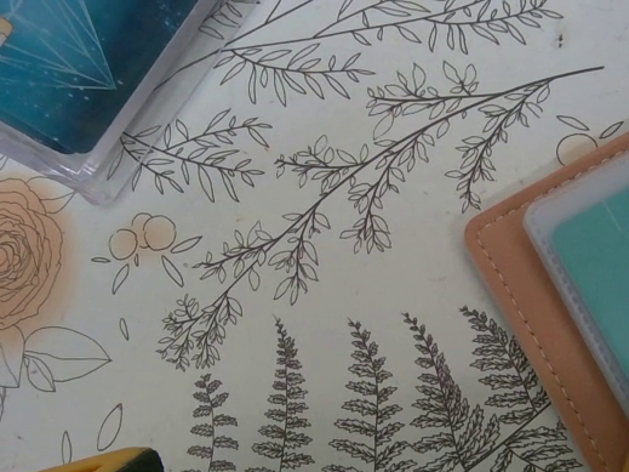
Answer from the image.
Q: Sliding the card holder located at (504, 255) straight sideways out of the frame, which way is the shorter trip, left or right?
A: Right
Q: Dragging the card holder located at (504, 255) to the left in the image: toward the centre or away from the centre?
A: Toward the centre
